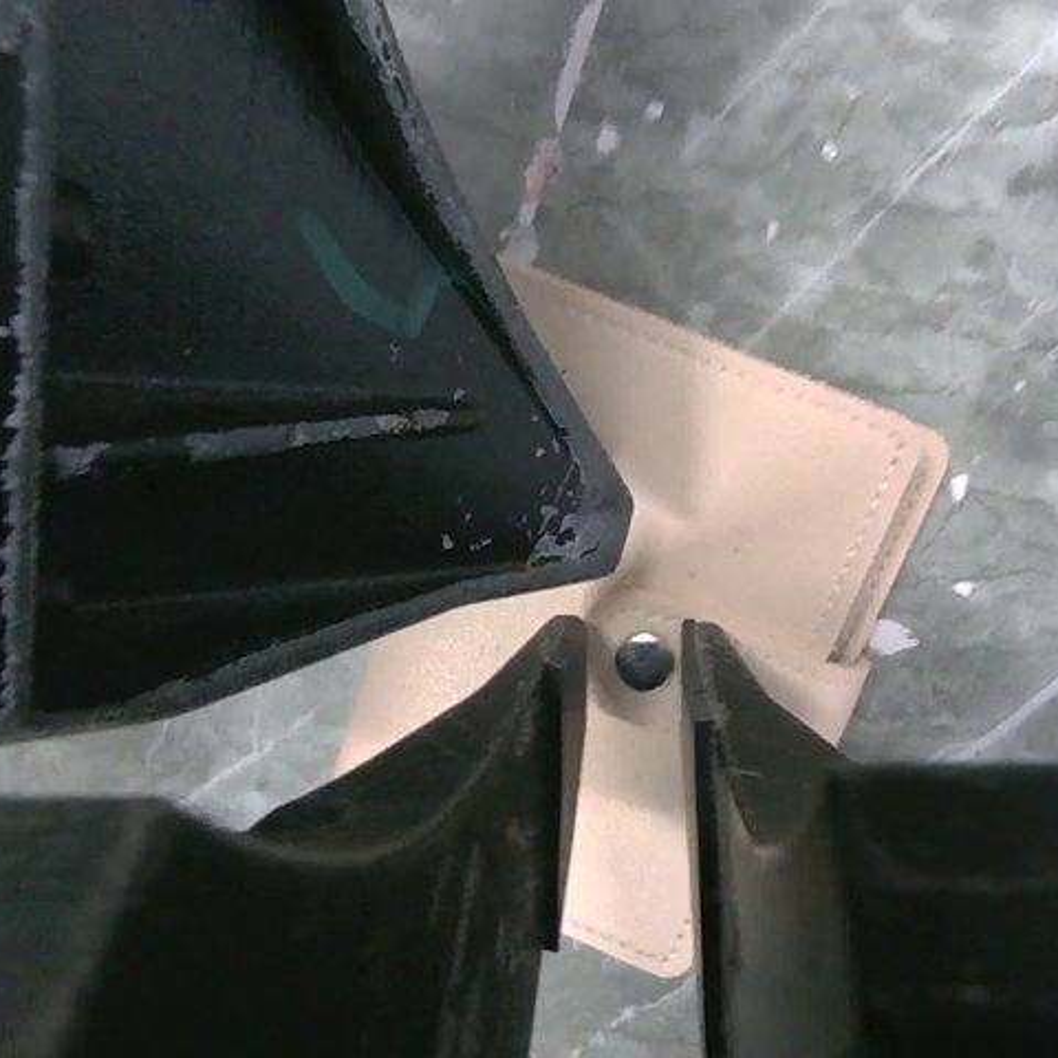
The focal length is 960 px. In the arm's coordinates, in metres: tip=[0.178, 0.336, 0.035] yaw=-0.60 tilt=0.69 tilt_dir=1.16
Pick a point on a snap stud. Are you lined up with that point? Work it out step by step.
Snap stud: at (642, 655)
Where the gripper would land if it went straight down: (642, 628)
Error right in the image ≈ -0.001 m
Error up in the image ≈ -0.004 m
Image right, in the arm's axes = (cos(yaw), sin(yaw)) = (cos(-0.60), sin(-0.60)) = (0.825, -0.565)
Image up, in the arm's axes = (-sin(yaw), cos(yaw)) = (0.565, 0.825)
Move = error right × image right + error up × image up = -0.001 × (0.825, -0.565) + (-0.004) × (0.565, 0.825) = (-0.003, -0.003) m
Target = tip + move = (0.178, 0.336) + (-0.003, -0.003) = (0.175, 0.333) m
Distance to move = √((-0.003)² + (-0.003)²) = 0.004 m
Lined up (within 0.02 m)? 0.004 < 0.02, so yes
